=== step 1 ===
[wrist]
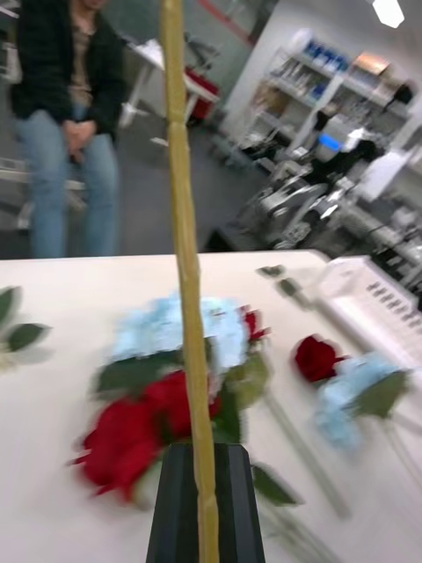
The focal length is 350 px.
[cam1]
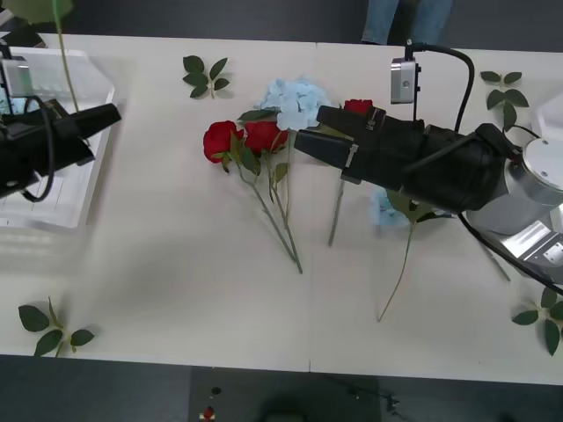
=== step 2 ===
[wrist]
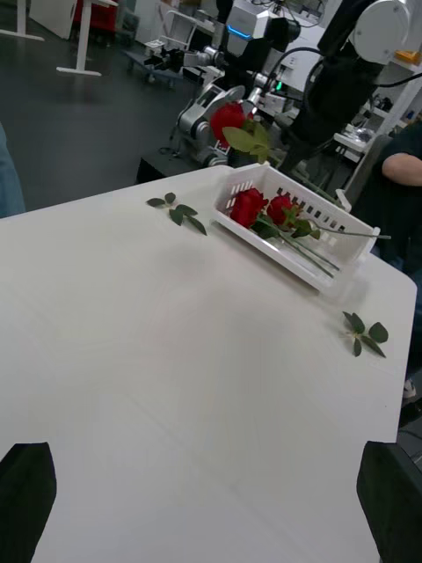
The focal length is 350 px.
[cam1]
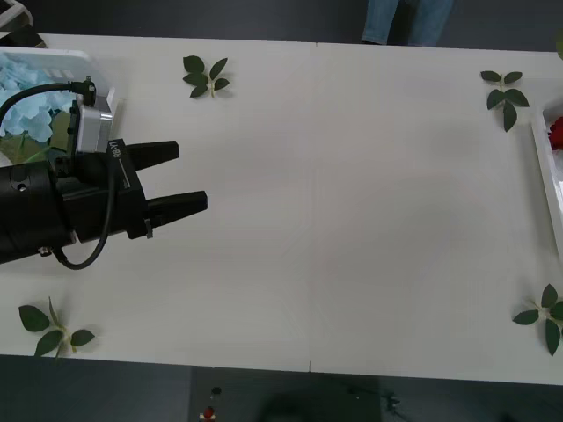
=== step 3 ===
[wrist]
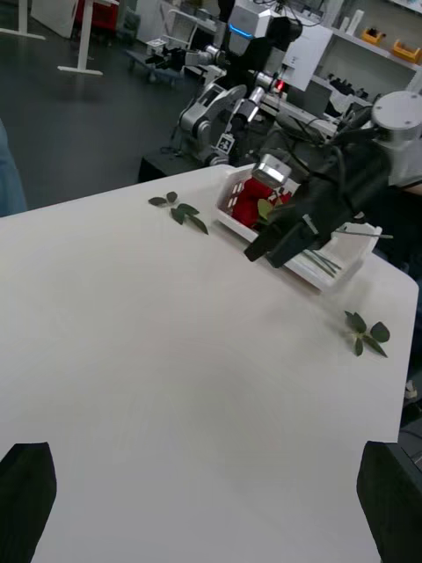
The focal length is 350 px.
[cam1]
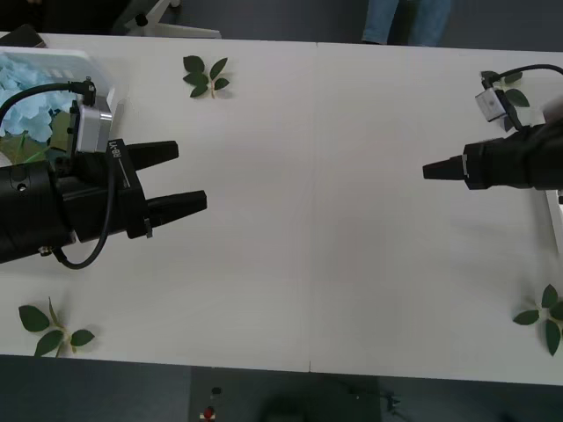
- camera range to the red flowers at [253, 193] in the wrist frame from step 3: 0.83 meters.
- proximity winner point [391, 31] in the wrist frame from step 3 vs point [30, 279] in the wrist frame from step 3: Point [30, 279] in the wrist frame from step 3.
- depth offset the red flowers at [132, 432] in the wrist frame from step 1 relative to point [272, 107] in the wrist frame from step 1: -5.72 meters.
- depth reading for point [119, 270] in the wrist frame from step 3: 0.59 meters.
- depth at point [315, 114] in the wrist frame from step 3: 2.84 meters.
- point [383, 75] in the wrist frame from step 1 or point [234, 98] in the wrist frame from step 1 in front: Point [383, 75] in the wrist frame from step 1.
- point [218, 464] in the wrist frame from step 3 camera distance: 0.40 meters.
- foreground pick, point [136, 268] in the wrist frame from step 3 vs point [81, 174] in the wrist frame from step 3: Point [136, 268] in the wrist frame from step 3.
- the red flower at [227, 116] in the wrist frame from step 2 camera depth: 0.67 meters.
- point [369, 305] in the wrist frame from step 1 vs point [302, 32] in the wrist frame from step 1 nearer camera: Point [369, 305] in the wrist frame from step 1.
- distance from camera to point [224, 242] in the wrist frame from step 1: 2.46 meters.
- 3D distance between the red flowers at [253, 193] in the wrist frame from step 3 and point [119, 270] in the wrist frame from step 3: 0.40 meters.
